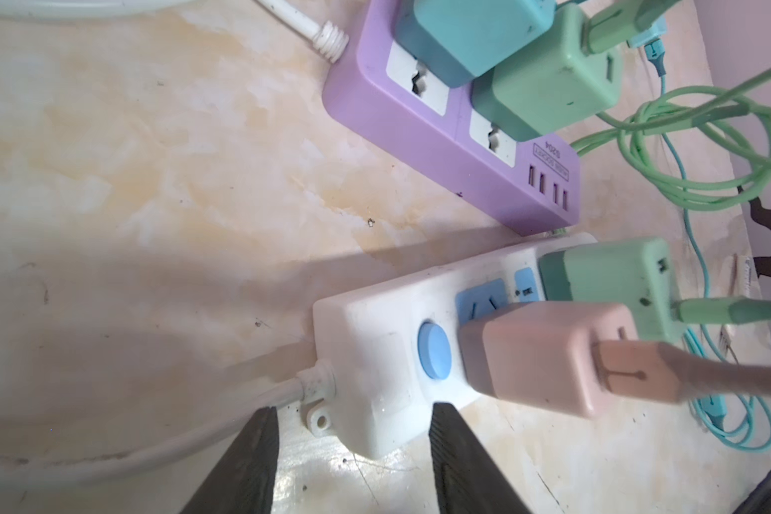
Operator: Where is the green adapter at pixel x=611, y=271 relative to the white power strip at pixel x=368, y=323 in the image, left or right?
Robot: right
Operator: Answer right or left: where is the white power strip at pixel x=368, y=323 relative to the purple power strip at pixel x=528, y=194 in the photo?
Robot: left
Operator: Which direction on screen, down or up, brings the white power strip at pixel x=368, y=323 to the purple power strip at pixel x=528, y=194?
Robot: up
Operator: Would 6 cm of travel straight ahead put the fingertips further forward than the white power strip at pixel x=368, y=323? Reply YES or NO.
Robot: YES
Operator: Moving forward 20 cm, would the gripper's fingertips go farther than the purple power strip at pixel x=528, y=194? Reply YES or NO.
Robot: YES
